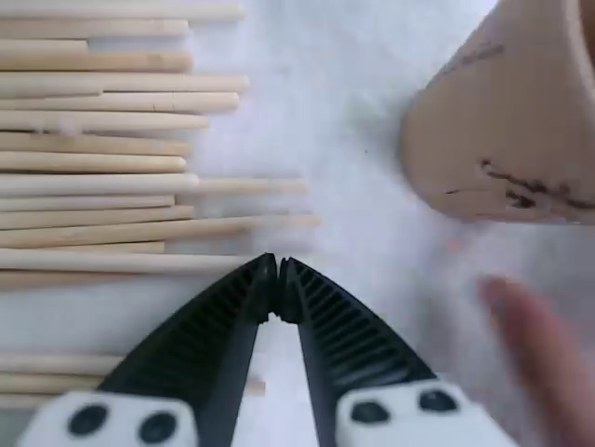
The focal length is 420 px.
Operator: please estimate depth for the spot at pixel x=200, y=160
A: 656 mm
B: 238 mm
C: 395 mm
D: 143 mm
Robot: D
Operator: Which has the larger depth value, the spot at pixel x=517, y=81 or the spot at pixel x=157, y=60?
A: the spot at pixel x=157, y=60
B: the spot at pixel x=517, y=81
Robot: A
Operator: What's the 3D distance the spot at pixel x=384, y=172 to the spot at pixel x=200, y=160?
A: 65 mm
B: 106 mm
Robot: A
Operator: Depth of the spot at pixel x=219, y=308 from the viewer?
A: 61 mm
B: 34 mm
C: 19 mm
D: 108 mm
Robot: D
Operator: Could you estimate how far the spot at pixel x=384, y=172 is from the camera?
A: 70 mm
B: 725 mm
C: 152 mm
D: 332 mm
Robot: C
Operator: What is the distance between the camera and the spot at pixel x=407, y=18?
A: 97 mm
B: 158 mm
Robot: B
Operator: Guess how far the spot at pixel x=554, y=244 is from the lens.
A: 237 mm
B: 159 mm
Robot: B
